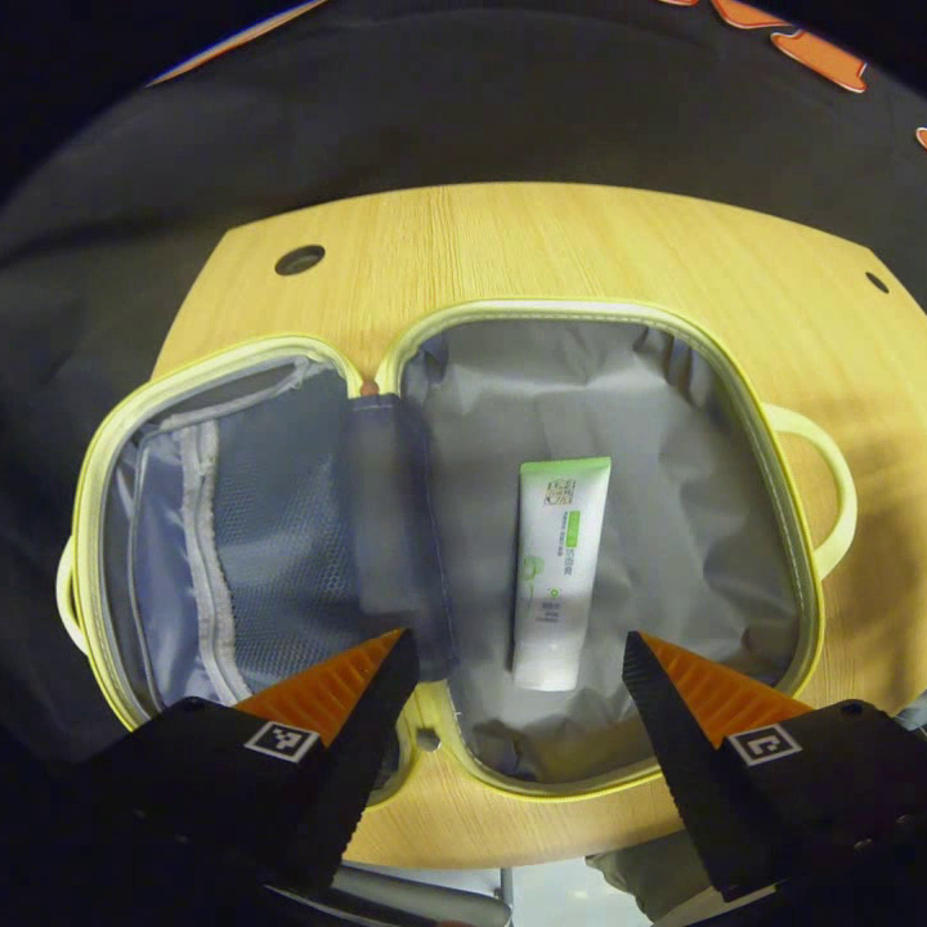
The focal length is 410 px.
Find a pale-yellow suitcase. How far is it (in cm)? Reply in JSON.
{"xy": [601, 316], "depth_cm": 26.1}
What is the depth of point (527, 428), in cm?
29.0
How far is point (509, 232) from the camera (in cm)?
39.0
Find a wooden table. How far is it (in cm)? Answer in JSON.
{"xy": [601, 245], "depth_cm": 39.2}
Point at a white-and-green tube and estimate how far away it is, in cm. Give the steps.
Pixel: (556, 573)
Opposite edges: (517, 572), (594, 575)
Apparent size = sqrt((594 - 517)^2 + (575 - 572)^2) = 77 px
Actual size ≈ 4.3 cm
Distance from the camera = focal length * actual size / apparent size = 410 * 4.3 / 77 = 22.9 cm
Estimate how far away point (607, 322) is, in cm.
26.6
